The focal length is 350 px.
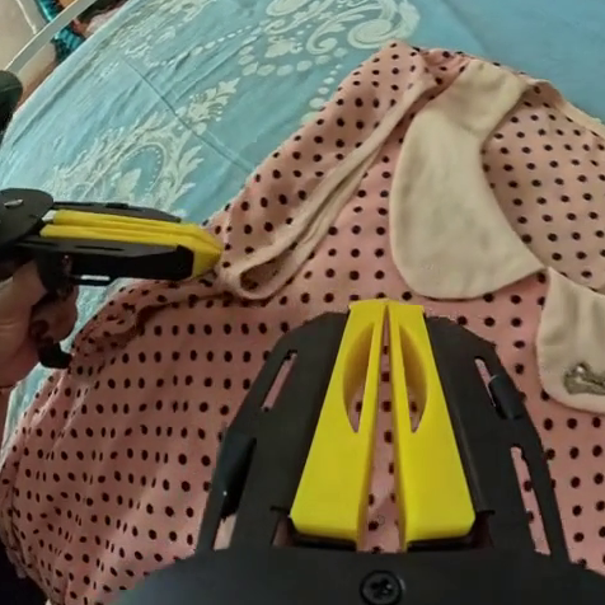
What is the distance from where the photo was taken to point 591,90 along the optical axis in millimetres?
271

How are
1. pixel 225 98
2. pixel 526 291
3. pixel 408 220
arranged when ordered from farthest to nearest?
pixel 225 98
pixel 408 220
pixel 526 291

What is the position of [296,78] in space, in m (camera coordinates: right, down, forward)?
(-0.019, -0.287, 0.413)

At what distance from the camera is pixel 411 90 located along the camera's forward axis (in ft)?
1.031

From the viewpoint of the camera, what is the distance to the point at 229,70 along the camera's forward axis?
466 millimetres

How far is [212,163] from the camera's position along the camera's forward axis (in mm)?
403

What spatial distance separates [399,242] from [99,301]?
0.340 m

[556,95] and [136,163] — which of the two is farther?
[136,163]

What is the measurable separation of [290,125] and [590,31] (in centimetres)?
43.8

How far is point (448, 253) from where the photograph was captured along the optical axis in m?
0.269

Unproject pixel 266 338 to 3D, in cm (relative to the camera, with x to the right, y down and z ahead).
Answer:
(-3.1, 2.9, 29.7)

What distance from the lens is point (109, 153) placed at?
1.616 ft

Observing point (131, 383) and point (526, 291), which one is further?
point (131, 383)

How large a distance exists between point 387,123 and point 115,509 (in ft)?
1.485

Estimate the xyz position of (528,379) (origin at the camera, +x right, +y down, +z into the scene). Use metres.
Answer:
(0.162, 0.056, 0.219)

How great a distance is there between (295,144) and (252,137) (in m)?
0.088

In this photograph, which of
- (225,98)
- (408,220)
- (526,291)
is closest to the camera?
(526,291)

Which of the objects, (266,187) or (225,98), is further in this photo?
(225,98)

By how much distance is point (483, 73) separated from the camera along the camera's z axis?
0.295 m

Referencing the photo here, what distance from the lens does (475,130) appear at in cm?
29.9

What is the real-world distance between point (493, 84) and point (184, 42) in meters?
0.554

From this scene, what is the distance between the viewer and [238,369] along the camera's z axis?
0.973ft

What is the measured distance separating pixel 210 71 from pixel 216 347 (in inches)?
16.89
